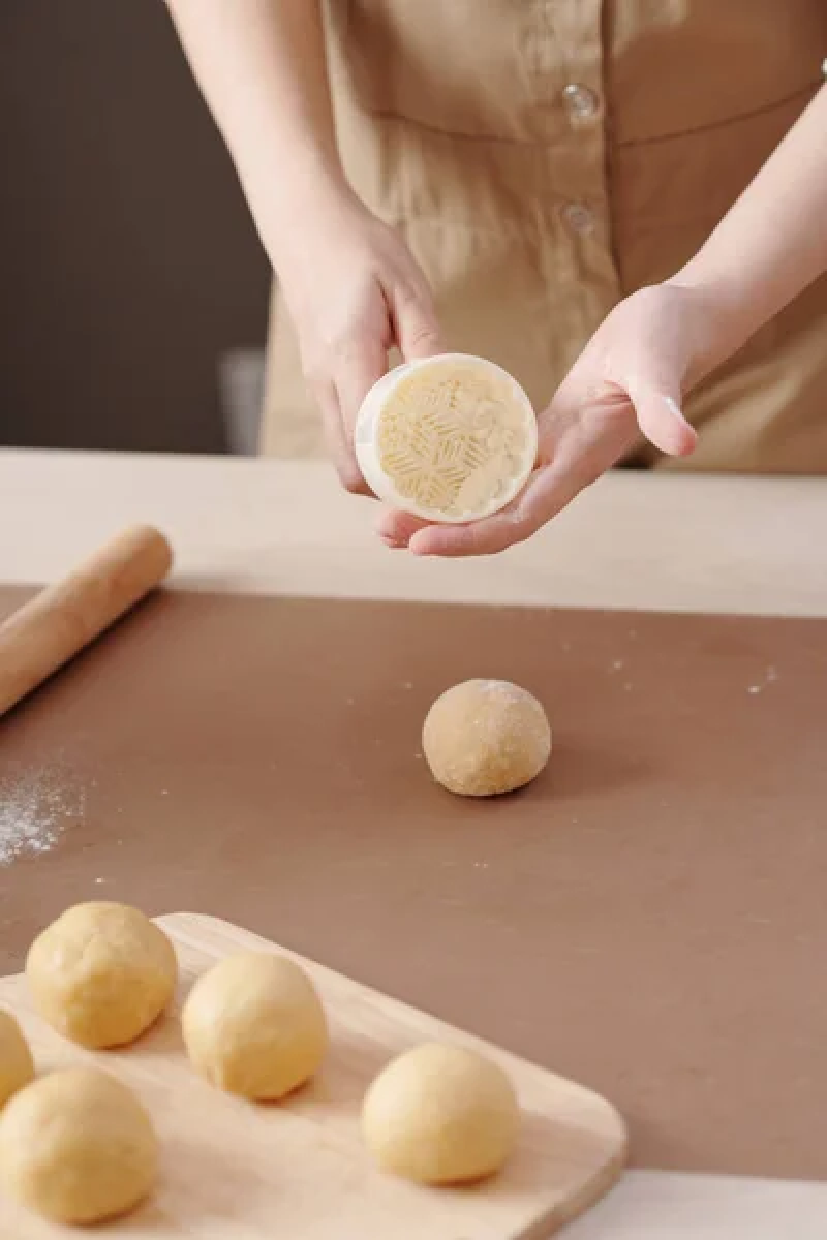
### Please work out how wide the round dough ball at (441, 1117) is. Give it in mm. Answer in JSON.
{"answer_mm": 48}

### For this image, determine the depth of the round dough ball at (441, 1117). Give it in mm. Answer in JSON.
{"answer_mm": 819}

